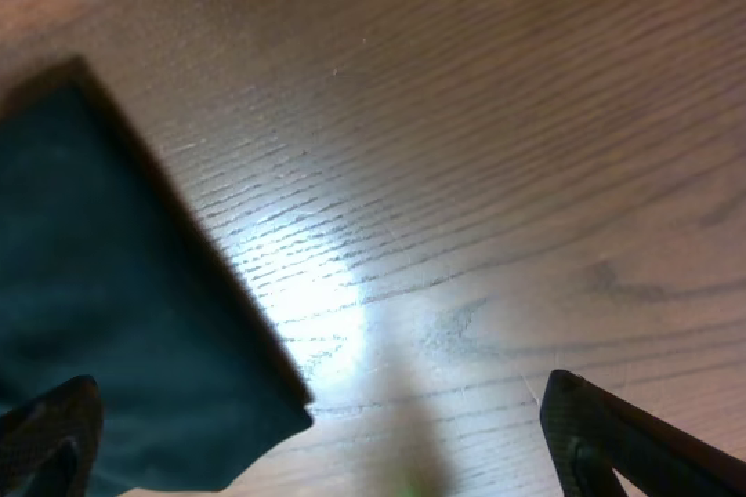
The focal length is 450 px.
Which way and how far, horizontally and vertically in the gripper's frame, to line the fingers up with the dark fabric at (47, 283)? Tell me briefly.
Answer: It's 13.0 cm left and 3.4 cm down.
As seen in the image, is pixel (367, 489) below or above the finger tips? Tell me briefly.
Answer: In the image, pixel (367, 489) is below the finger tips.
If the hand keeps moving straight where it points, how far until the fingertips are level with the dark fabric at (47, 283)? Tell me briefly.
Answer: The dark fabric at (47, 283): 11.4 cm.
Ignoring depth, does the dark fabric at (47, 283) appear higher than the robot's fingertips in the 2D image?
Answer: Yes.
